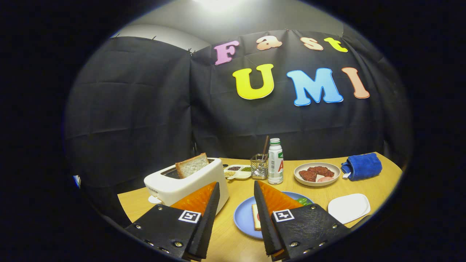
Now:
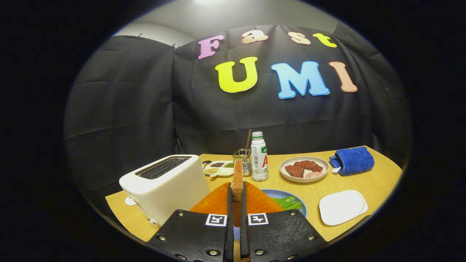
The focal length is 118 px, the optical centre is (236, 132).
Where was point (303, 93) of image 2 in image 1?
[317, 100]
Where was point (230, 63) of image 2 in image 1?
[247, 70]
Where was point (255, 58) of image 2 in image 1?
[271, 65]
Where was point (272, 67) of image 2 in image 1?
[288, 74]
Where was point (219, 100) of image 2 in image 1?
[237, 106]
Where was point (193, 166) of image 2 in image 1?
[216, 168]
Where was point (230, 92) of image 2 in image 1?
[248, 99]
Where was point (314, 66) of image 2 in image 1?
[328, 72]
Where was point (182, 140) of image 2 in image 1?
[199, 144]
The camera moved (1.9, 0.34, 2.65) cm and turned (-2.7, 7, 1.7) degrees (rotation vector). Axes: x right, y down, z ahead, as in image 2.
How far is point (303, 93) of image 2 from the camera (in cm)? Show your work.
In image 1: (317, 100)
Lens distortion: too large to triangulate
Depth by eye ≈ 59.2 cm
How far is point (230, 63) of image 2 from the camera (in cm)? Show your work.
In image 1: (247, 70)
Lens distortion: too large to triangulate
Depth by eye ≈ 70.8 cm
